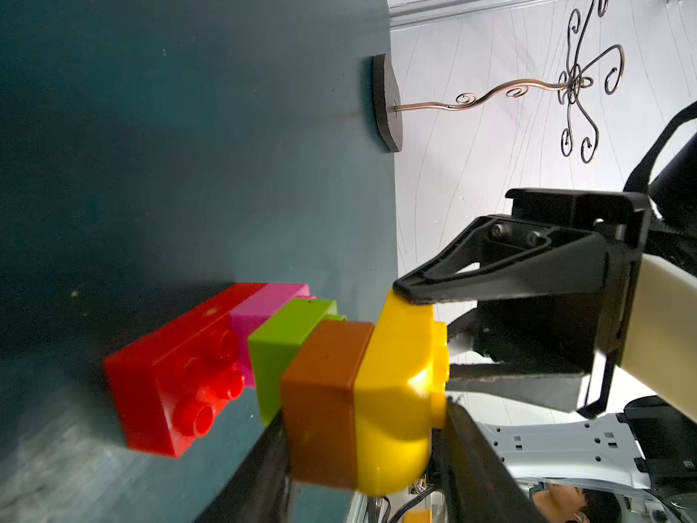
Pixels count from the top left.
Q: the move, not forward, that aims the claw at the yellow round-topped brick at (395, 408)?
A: Move 0.5 cm to the right and 2.7 cm up.
